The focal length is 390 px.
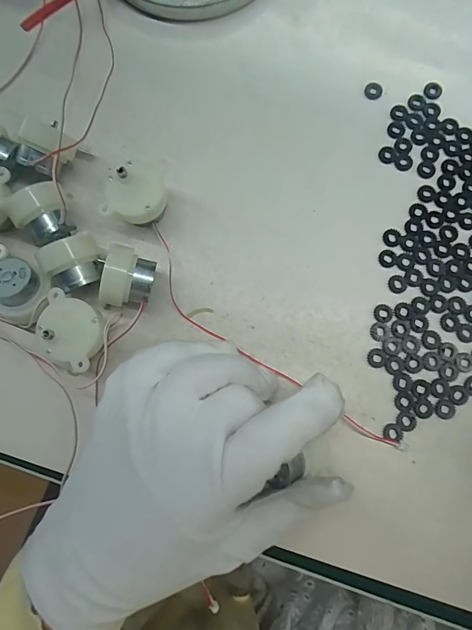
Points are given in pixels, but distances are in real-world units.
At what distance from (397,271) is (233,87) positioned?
0.508 feet

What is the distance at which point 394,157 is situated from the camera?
0.771 feet

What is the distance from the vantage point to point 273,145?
243 mm

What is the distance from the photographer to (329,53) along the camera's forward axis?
0.248m

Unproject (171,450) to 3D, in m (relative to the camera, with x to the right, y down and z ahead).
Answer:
(-0.027, 0.056, 0.162)

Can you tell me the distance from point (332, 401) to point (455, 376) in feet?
0.268

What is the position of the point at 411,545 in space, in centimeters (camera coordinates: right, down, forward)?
(9.1, 11.9, 20.2)

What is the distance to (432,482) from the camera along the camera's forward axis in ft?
0.676

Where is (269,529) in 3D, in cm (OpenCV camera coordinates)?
(1.5, 9.5, 17.4)

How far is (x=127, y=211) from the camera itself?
21.0cm

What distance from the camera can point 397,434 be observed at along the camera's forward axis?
0.208 meters

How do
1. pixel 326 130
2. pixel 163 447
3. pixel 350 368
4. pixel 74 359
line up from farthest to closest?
pixel 326 130, pixel 350 368, pixel 74 359, pixel 163 447

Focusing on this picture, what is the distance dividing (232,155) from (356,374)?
152mm

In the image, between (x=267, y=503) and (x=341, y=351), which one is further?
(x=341, y=351)

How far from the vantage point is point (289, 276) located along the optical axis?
22.5 cm

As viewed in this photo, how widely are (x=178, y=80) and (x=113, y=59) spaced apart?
4.1 centimetres

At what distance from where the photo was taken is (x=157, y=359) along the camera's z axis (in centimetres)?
18.9

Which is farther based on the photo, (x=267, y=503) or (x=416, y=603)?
(x=416, y=603)

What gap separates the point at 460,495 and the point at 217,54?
29.8 centimetres

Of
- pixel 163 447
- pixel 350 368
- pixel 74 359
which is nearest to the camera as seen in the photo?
pixel 163 447

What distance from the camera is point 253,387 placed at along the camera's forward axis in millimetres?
194

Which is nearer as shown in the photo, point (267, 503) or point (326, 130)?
point (267, 503)

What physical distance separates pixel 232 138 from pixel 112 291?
126 millimetres
